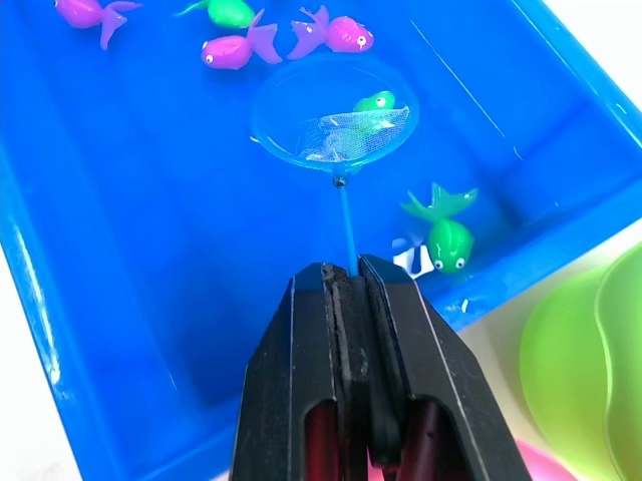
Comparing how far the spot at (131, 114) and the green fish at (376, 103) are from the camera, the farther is the spot at (131, 114).
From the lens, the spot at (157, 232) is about 18.0 cm away.
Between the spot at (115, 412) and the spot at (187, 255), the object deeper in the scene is the spot at (187, 255).
